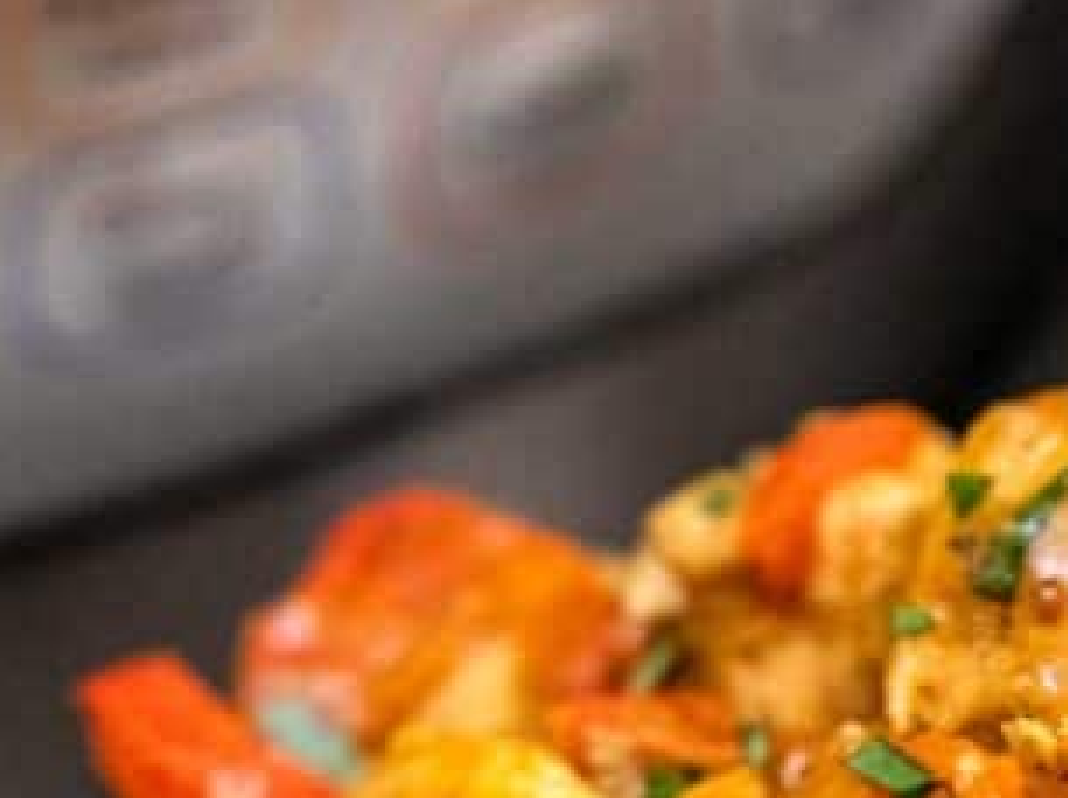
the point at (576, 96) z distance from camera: 53.9 cm.
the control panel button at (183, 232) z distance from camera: 51.9 cm.
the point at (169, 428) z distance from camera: 53.0 cm.
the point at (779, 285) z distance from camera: 56.8 cm.
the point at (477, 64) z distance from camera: 52.9 cm.
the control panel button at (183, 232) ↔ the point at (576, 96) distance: 3.5 cm.
